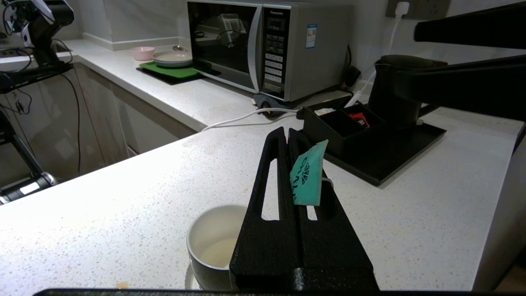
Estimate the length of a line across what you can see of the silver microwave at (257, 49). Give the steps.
True size ≈ 56.3 cm
Endpoints: (192, 47), (345, 53)
Apparent size = √((345 - 192)² + (53 - 47)²) = 153 px
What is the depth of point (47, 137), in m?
1.412
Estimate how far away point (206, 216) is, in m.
0.320
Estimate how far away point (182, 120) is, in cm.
81.7
